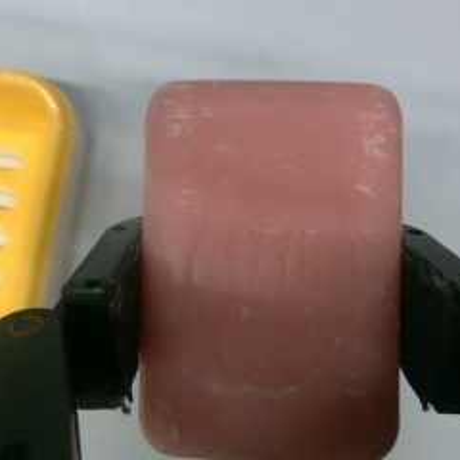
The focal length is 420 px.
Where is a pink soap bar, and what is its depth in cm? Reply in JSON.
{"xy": [271, 269], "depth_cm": 7.1}
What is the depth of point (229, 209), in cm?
7.1
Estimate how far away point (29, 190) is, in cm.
18.1
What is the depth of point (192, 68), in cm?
20.2
